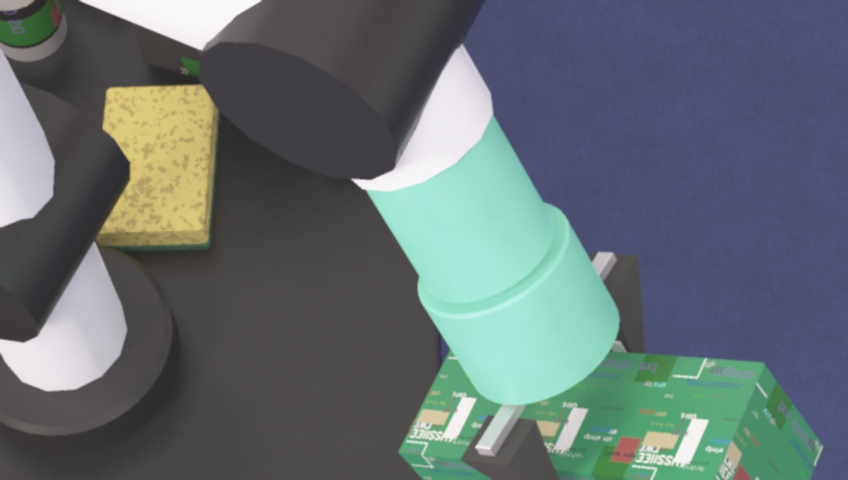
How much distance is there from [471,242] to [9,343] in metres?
0.387

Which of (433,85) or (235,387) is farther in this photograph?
(235,387)

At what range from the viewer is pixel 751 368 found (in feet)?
3.976

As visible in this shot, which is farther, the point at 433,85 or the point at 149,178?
the point at 149,178

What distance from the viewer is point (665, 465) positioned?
3.940 feet

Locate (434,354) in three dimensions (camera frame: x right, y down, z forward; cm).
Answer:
(0.6, 6.8, 150.8)

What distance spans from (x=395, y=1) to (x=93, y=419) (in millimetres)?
479

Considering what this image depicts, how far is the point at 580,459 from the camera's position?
1.232 metres

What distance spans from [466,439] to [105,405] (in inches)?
11.07

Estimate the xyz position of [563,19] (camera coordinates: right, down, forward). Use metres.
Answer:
(0.136, -0.214, 2.450)

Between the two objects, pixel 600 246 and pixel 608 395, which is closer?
pixel 608 395

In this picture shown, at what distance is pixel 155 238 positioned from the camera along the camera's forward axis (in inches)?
60.94

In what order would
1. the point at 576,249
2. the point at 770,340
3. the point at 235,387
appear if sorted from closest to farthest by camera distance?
the point at 576,249 < the point at 235,387 < the point at 770,340

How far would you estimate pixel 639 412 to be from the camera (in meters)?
1.232

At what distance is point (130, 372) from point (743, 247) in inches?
37.39

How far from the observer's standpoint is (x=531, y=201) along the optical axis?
1173 millimetres

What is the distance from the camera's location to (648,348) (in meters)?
2.265

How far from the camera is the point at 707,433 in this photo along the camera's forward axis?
120.0 cm

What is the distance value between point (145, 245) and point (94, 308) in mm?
131

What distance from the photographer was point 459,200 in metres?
1.142

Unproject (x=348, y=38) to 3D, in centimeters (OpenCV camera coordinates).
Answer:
(-3.2, -8.5, 106.4)

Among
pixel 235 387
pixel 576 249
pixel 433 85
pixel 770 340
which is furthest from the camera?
pixel 770 340

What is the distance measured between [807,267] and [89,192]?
3.530 feet
